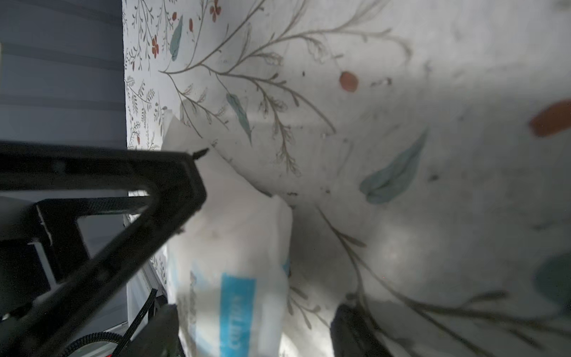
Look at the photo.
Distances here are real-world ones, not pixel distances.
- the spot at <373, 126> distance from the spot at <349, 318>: 6.2 centimetres
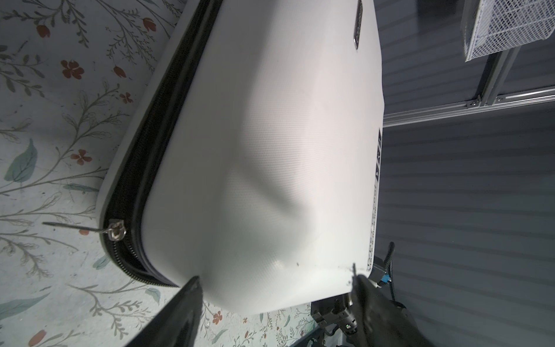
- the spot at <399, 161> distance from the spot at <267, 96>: 86.4 centimetres
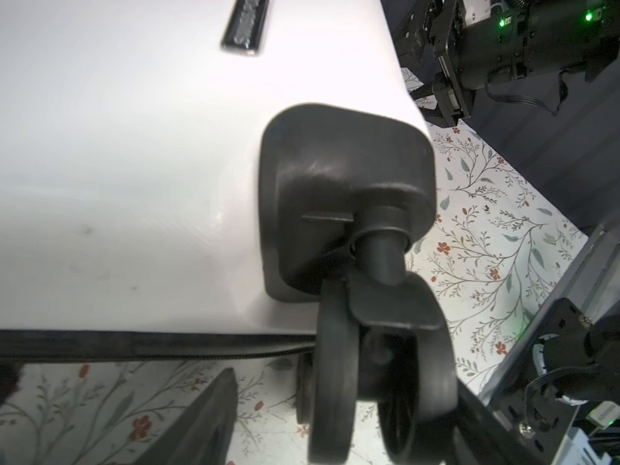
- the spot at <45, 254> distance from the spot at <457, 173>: 48.1 centimetres
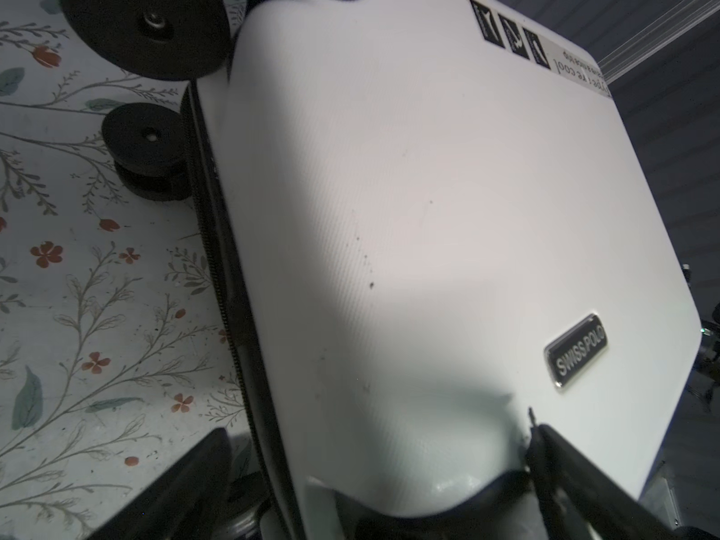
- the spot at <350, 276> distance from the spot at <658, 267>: 23.0 centimetres
